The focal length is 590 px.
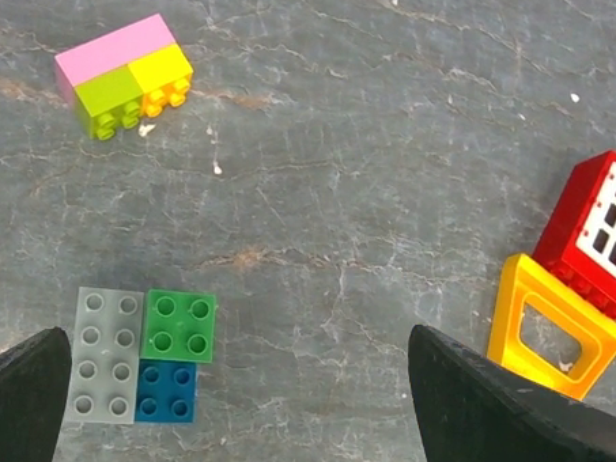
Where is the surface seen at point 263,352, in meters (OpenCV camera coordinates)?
(-0.026, 0.070, 0.335)

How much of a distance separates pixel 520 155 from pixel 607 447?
0.387 m

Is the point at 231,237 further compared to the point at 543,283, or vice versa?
the point at 543,283

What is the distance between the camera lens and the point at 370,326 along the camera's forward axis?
0.364 m

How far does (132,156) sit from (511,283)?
25.2cm

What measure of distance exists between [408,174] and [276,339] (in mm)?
144

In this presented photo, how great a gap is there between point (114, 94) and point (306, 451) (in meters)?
0.224

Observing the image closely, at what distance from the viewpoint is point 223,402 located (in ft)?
1.049

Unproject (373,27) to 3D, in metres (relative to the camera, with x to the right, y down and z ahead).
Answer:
(0.043, -0.139, 0.420)

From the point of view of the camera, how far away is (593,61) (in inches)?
19.24

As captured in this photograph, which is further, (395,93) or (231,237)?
(395,93)

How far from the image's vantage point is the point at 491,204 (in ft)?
1.377

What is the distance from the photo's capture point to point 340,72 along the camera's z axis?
40.1cm

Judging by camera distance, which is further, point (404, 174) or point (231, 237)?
point (404, 174)

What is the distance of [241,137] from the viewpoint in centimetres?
36.3

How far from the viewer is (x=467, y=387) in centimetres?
11.3

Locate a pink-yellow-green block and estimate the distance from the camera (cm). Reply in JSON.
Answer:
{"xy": [124, 74], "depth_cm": 31.1}

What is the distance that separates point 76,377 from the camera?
25.9 centimetres
